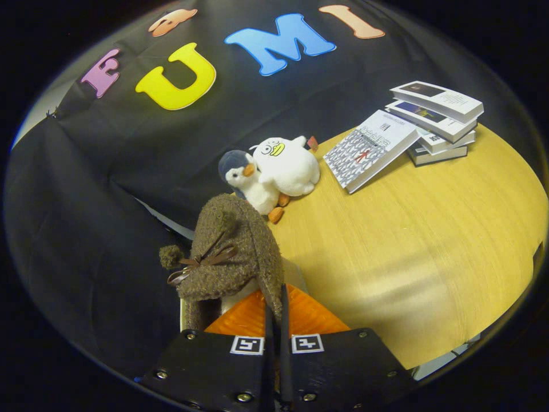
How far apart are the round wooden table at (420, 246) and the white duck at (290, 165) in real space, point to point?
[A] 19.4 centimetres
[B] 10.5 centimetres
[C] 35.9 centimetres
[D] 66.4 centimetres
Answer: [C]
what's the real distance the small penguin at (246, 180) to the spot at pixel (404, 216)
[A] 17.5 centimetres
[B] 11.9 centimetres
[C] 37.4 centimetres
[D] 25.6 centimetres
Answer: [C]
How far off is the spot at pixel (149, 142) from the spot at pixel (318, 86)?
[A] 143.6 centimetres
[B] 74.1 centimetres
Answer: [B]
what depth is the spot at pixel (404, 216) at
[A] 21.5 centimetres
[B] 65.7 centimetres
[C] 45.3 centimetres
[D] 31.2 centimetres
Answer: [D]
What depth does the camera see the white duck at (290, 165) at?
[A] 85.6 centimetres
[B] 23.9 centimetres
[C] 161.9 centimetres
[D] 45.3 centimetres
Answer: [D]
Estimate depth: the small penguin at (246, 180).
[A] 26.3 centimetres
[B] 45.9 centimetres
[C] 80.1 centimetres
[D] 139.9 centimetres
Answer: [B]
